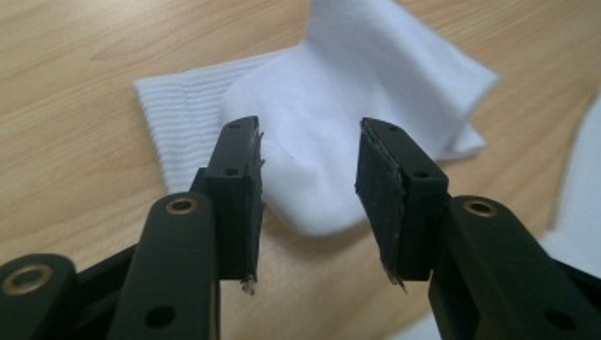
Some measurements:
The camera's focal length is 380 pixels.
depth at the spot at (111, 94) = 0.17 m
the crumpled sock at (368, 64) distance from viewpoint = 0.16 m
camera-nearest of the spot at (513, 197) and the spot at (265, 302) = the spot at (265, 302)
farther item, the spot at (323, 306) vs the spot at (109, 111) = the spot at (109, 111)
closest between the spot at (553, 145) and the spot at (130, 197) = the spot at (130, 197)
